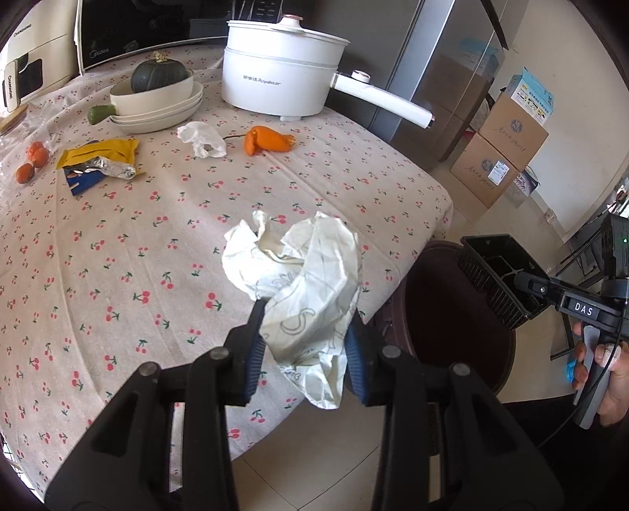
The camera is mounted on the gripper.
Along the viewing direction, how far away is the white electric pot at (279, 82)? 0.327 m
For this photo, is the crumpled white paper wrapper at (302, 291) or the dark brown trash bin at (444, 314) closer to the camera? The crumpled white paper wrapper
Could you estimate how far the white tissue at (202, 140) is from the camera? 0.253 m
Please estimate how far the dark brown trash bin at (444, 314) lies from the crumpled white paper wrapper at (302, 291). 0.447 m
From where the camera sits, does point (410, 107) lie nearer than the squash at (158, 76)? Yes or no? No
